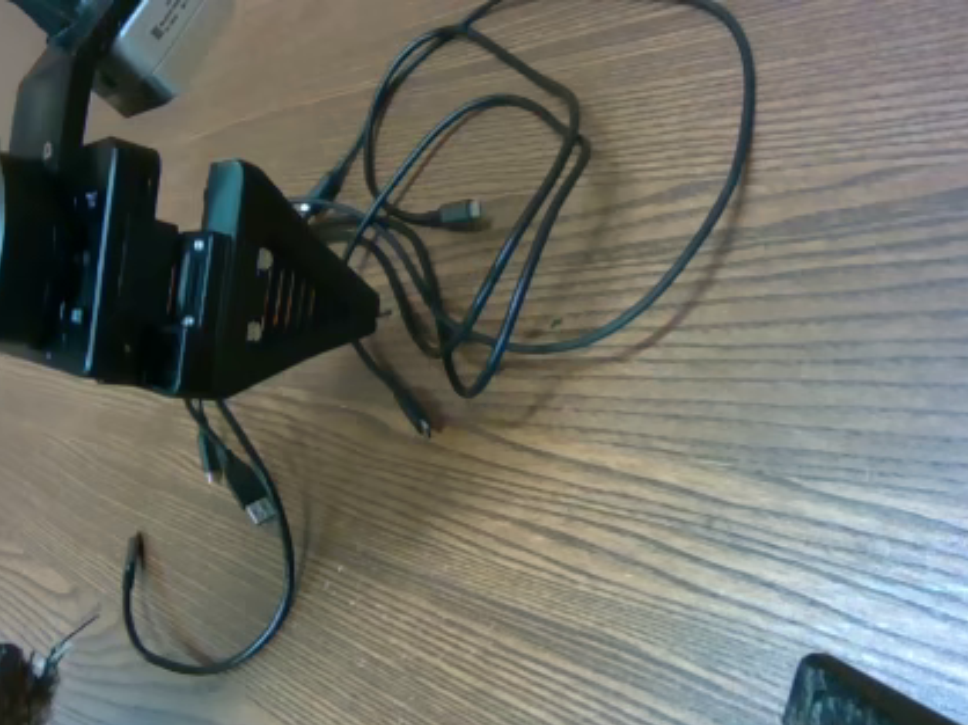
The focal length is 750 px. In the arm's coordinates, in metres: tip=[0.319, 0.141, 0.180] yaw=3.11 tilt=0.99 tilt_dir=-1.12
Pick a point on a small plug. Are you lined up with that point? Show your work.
Small plug: pixel (248, 487)
Spot straight below the gripper: (777, 719)
Offset right in the image ~ -0.261 m
Offset up in the image ~ 0.124 m
Image right, in the arm's axes = (cos(yaw), sin(yaw)) = (cos(3.11), sin(3.11)) = (-1.000, 0.032)
Image up, in the arm's axes = (-sin(yaw), cos(yaw)) = (-0.032, -1.000)
Move = offset right * image right + offset up * image up = -0.261 * (-1.000, 0.032) + 0.124 * (-0.032, -1.000) = (0.257, -0.132) m
Goal = tip + move = (0.319, 0.141) + (0.257, -0.132) = (0.576, 0.009) m
Length of the move = sqrt(0.257**2 + (-0.132)**2) = 0.289 m
Lined up (within 0.02 m)? 0.289 >= 0.02, so no
